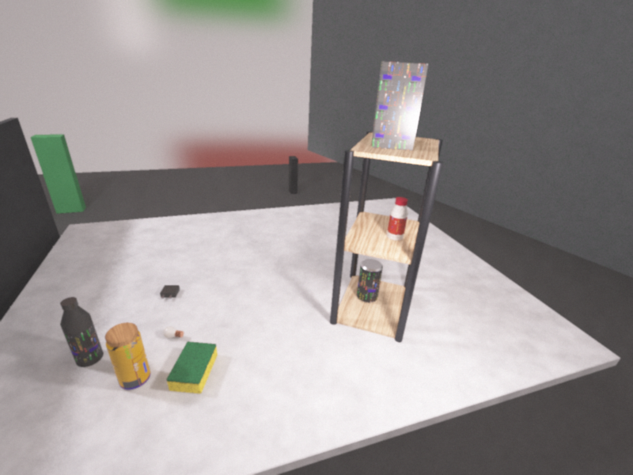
Prompt: Give me the range from the camera to the plug located at column 169, row 291.
Response: Somewhere near 1002mm.

Prompt: Give me the range from the camera to the sponge located at column 192, row 367.
Response: Somewhere near 741mm.

Prompt: Give me the range from the camera to the spot at column 370, row 300.
Response: Somewhere near 1007mm.

Prompt: Give me the range from the camera to the jar located at column 127, row 355.
Response: Somewhere near 680mm.

Prompt: Give me the range from the camera to the bottle located at column 398, row 219.
Response: Somewhere near 848mm.

Prompt: Give me the range from the camera to the spot at column 9, row 382.
Response: Somewhere near 728mm.

Prompt: Work out whether the spot at column 180, row 297 or the spot at column 115, row 342 is the more distant one.
Response: I'd go with the spot at column 180, row 297.

Prompt: Find the distance between the spot at column 451, row 289 and the camera.
Response: The spot at column 451, row 289 sits about 1115mm away.

